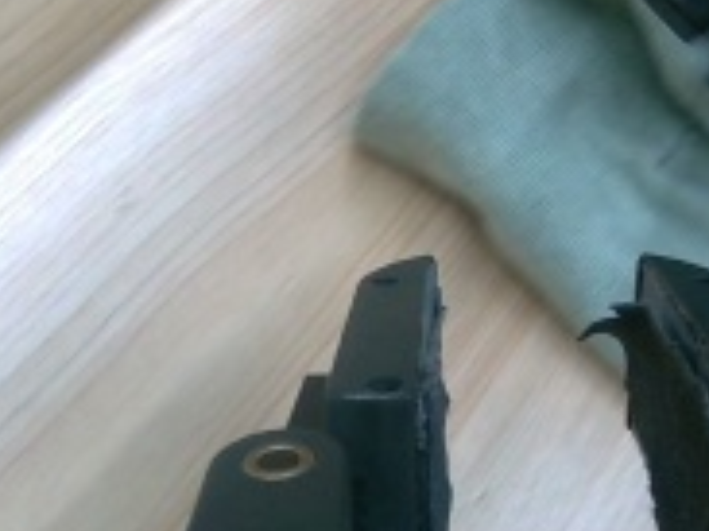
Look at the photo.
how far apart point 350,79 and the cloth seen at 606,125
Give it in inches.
2.0
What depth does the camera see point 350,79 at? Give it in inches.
6.8
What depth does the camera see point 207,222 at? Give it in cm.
15.5
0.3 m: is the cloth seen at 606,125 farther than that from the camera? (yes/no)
No.
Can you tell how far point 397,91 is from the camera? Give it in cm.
16.1
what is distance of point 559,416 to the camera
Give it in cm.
15.1
